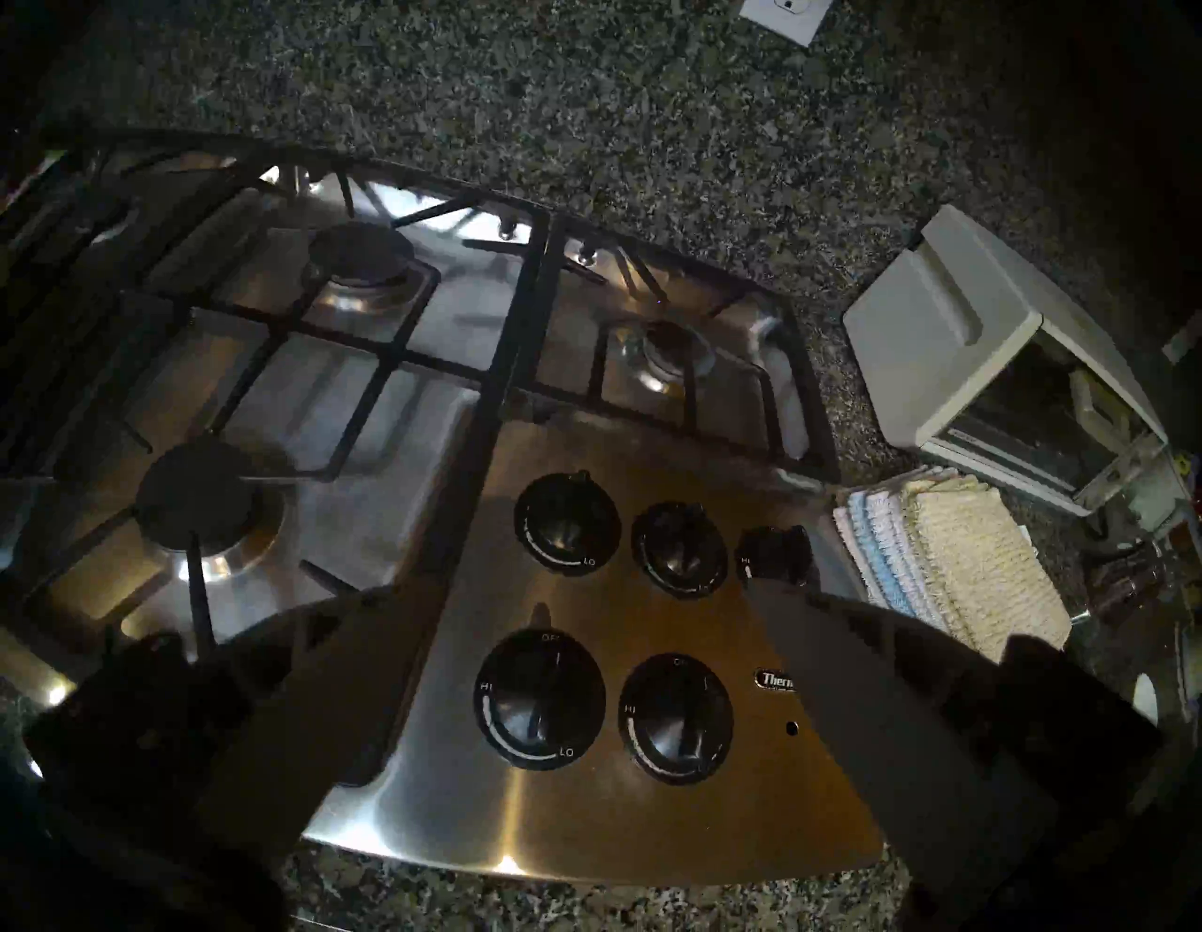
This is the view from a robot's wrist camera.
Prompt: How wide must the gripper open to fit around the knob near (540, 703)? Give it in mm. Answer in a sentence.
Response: The width across the knob near (540, 703) works out to 67 mm.

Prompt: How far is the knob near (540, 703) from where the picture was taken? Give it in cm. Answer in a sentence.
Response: The camera sees the knob near (540, 703) at a depth of 22.0 cm.

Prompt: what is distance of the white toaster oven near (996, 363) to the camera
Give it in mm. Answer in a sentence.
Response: The white toaster oven near (996, 363) has a depth from the camera of 336 mm.

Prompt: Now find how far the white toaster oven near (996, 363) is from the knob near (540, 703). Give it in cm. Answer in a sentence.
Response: The straight-line distance between the knob near (540, 703) and the white toaster oven near (996, 363) is 43.4 cm.

